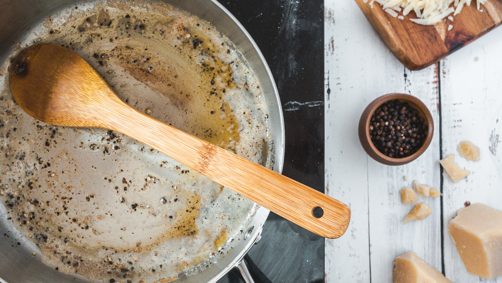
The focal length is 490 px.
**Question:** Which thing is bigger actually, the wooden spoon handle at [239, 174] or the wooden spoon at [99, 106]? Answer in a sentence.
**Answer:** The bigger of the two, the wooden spoon handle at [239, 174] or the wooden spoon at [99, 106], is the wooden spoon.

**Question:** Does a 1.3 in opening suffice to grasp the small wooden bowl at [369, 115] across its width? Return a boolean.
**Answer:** false

